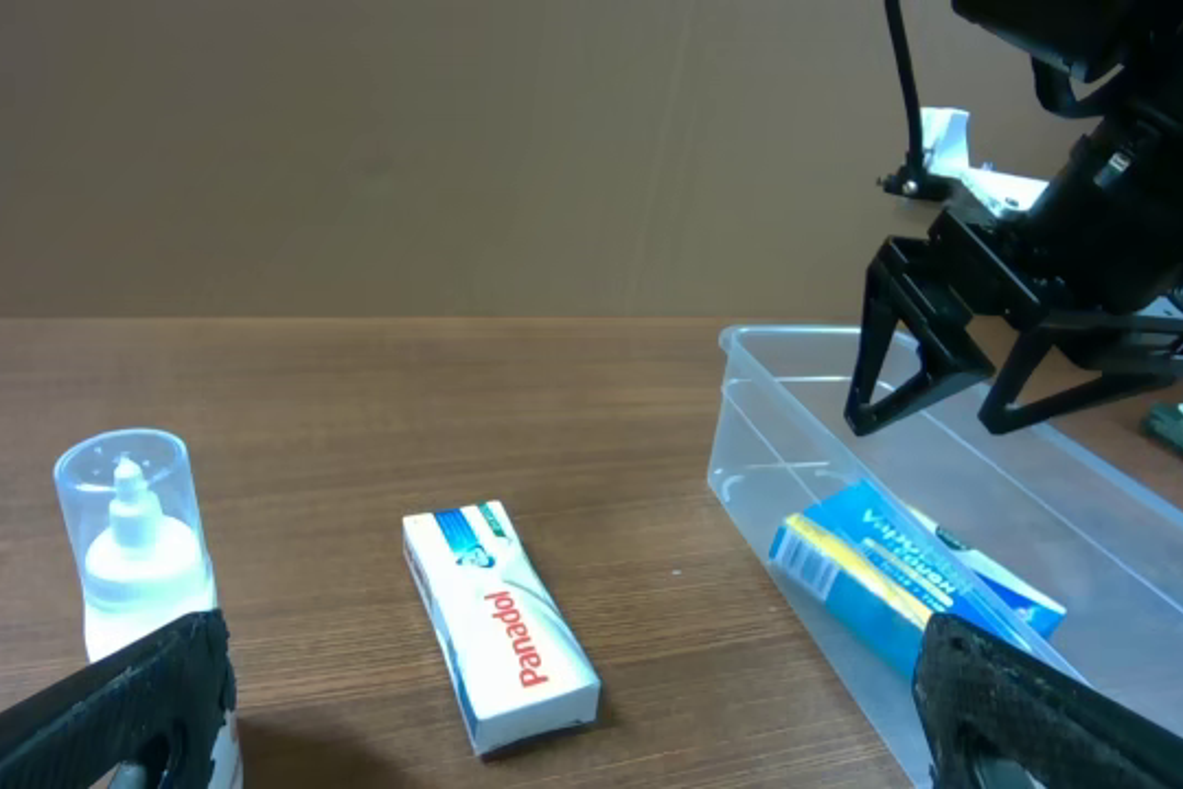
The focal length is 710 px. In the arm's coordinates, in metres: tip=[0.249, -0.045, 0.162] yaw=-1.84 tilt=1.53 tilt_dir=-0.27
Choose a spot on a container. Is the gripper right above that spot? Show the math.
Container: at (1168, 632)
Spot straight below the gripper: below the image
Offset right in the image ~ 0.258 m
Offset up in the image ~ 0.145 m
Image right, in the arm's axes = (cos(yaw), sin(yaw)) = (cos(-1.84), sin(-1.84)) = (-0.266, -0.964)
Image up, in the arm's axes = (-sin(yaw), cos(yaw)) = (0.964, -0.266)
Move = offset right * image right + offset up * image up = 0.258 * (-0.266, -0.964) + 0.145 * (0.964, -0.266) = (0.071, -0.287) m
Target = tip + move = (0.249, -0.045) + (0.071, -0.287) = (0.320, -0.332) m
Distance to move = sqrt(0.071**2 + (-0.287)**2) = 0.296 m
Lined up (within 0.02 m)? 0.296 >= 0.02, so no
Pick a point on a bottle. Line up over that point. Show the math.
Bottle: at (125, 489)
Spot straight below the gripper: below the image
Offset right in the image ~ -0.114 m
Offset up in the image ~ 0.081 m
Image right, in the arm's axes = (cos(yaw), sin(yaw)) = (cos(-1.84), sin(-1.84)) = (-0.266, -0.964)
Image up, in the arm's axes = (-sin(yaw), cos(yaw)) = (0.964, -0.266)
Move = offset right * image right + offset up * image up = -0.114 * (-0.266, -0.964) + 0.081 * (0.964, -0.266) = (0.108, 0.088) m
Target = tip + move = (0.249, -0.045) + (0.108, 0.088) = (0.357, 0.043) m
Distance to move = sqrt(0.108**2 + 0.088**2) = 0.139 m
Lined up before moving (within 0.02 m)? 0.139 >= 0.02, so no
